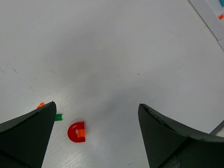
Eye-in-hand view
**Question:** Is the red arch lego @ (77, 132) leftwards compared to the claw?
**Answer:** Yes.

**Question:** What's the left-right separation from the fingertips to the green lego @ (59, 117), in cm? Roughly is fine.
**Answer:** Left 10 cm.

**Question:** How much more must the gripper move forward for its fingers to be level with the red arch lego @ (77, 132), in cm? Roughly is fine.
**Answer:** 6 cm.

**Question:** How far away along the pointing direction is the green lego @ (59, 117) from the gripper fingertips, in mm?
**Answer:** 84 mm.

